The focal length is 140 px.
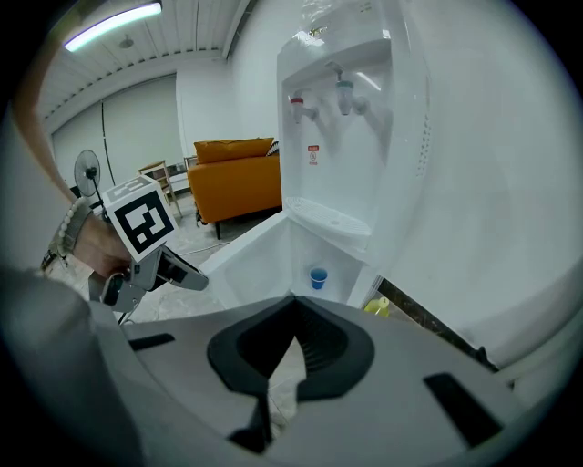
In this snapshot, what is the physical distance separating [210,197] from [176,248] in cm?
50.4

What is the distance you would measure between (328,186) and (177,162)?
10.528 feet

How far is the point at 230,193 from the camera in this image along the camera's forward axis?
34.30 inches

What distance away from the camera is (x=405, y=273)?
43.5 centimetres

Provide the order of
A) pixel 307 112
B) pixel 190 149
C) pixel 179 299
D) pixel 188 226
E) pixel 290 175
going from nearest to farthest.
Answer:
pixel 307 112
pixel 290 175
pixel 179 299
pixel 188 226
pixel 190 149

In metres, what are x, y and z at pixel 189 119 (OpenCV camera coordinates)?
(-1.981, -2.063, 1.770)

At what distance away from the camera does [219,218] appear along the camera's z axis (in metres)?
0.905

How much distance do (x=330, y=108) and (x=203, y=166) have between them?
830mm

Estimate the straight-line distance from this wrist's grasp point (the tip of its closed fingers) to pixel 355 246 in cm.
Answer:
17.5

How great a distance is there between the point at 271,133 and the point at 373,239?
1.212 metres

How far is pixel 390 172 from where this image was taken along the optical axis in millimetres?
151

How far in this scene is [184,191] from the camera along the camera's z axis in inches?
90.60

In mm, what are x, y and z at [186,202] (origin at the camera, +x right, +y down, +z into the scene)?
(-1658, -399, 1745)

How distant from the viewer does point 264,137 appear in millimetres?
1145

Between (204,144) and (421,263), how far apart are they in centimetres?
119.8

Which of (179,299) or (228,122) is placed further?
(228,122)

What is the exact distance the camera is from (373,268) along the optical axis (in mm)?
259

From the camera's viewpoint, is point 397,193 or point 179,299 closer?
point 397,193

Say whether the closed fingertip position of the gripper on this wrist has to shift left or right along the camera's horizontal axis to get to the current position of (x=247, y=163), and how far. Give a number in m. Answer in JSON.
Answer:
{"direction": "left", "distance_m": 0.316}

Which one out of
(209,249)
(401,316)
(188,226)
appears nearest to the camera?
(401,316)

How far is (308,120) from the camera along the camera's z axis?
25.3cm

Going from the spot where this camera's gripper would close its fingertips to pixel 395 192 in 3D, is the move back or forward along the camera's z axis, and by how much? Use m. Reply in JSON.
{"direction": "forward", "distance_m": 0.047}

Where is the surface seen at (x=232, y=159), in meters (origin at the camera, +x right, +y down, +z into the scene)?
(-0.413, -0.459, 0.800)

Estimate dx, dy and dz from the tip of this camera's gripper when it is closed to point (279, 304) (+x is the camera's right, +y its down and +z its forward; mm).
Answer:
(-5, 3, -12)

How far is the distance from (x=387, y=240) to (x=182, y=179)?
3250 mm

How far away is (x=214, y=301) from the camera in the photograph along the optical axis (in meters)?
0.547

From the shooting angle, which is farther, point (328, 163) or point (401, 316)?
point (401, 316)
